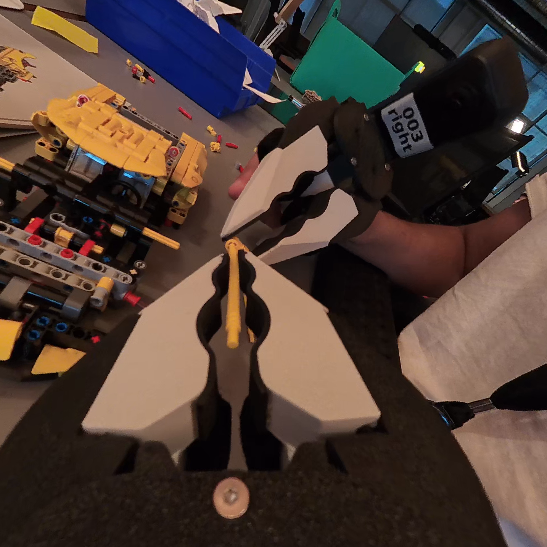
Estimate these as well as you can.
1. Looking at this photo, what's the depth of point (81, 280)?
6.2 in, roughly.
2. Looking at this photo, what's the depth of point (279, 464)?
6.9 in, roughly.
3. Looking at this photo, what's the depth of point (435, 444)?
2.5 in, roughly.
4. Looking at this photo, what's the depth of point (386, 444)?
2.5 in, roughly.
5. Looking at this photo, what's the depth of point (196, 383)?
2.8 in, roughly.
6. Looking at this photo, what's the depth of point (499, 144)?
47.3 in, roughly.
